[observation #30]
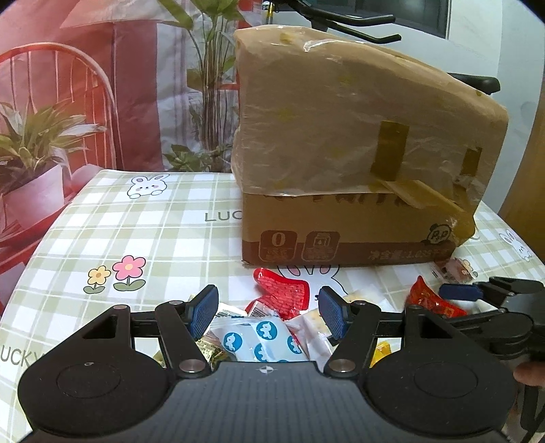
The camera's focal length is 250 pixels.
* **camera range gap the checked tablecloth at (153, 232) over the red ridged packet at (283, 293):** 3 inches.
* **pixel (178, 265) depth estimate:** 10 inches.
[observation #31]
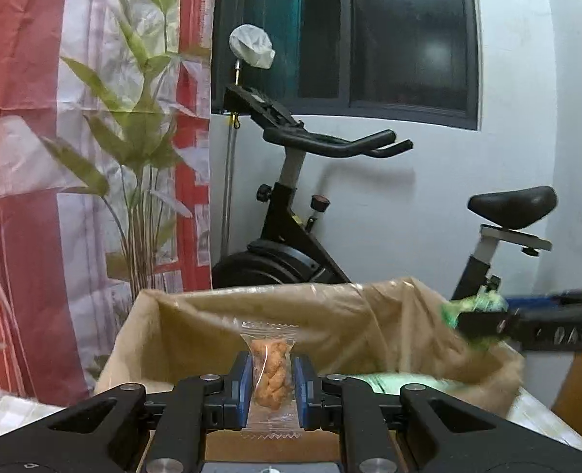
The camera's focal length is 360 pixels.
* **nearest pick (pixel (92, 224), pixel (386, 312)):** Pixel (386, 312).
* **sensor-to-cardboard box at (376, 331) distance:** 15 inches.
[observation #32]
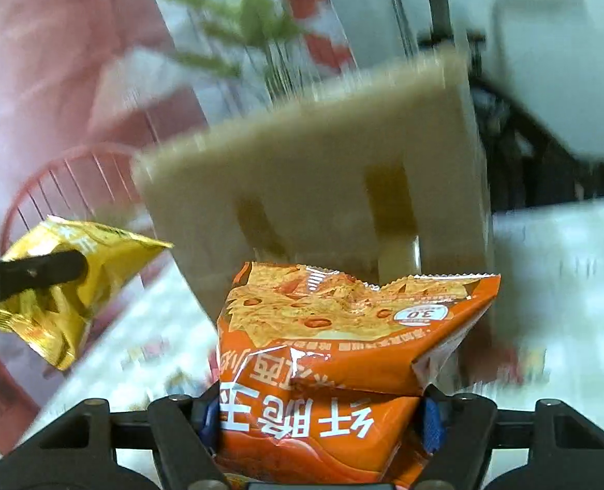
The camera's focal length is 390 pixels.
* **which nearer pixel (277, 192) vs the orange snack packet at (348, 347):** The orange snack packet at (348, 347).
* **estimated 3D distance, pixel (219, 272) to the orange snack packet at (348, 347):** 11 inches.
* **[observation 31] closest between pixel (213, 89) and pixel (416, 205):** Pixel (416, 205).
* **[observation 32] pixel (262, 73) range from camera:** 30 inches.
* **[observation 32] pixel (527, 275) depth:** 13 inches.
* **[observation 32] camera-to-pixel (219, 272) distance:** 14 inches.
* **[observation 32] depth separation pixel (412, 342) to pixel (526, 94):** 35 inches.
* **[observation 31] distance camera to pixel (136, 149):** 24 inches.
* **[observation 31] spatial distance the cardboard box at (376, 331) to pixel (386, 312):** 1 inch.
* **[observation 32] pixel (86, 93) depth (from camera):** 24 inches.
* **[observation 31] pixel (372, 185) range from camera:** 47 inches.
